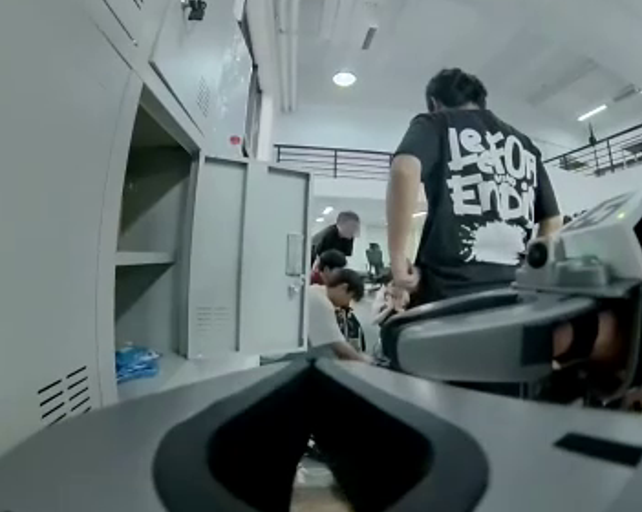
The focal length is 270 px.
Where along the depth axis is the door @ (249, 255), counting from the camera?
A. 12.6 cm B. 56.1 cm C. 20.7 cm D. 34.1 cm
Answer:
B
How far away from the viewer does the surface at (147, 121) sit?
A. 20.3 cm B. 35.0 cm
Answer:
B
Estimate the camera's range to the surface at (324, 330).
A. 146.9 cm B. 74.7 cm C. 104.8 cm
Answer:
A
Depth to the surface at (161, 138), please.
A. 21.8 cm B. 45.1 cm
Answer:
B
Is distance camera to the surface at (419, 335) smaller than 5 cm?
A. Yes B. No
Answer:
B
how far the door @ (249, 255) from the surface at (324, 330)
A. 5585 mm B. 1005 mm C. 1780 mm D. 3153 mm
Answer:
B
